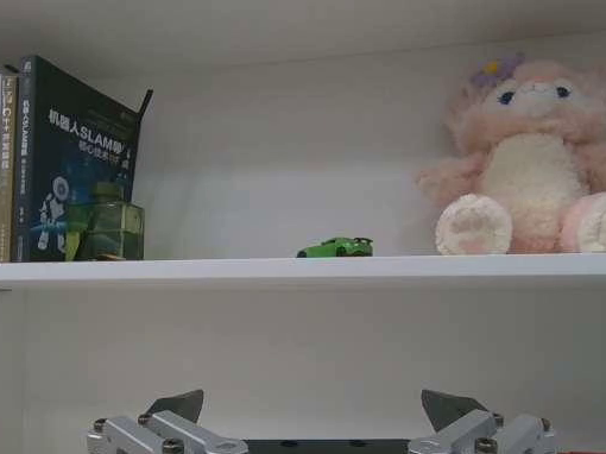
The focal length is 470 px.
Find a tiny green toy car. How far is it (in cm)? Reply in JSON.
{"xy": [339, 246], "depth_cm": 45.2}
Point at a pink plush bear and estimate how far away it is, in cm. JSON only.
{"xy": [537, 187], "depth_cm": 48.4}
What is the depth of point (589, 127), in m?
0.51
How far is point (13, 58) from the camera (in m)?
0.69
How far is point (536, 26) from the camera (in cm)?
59.8
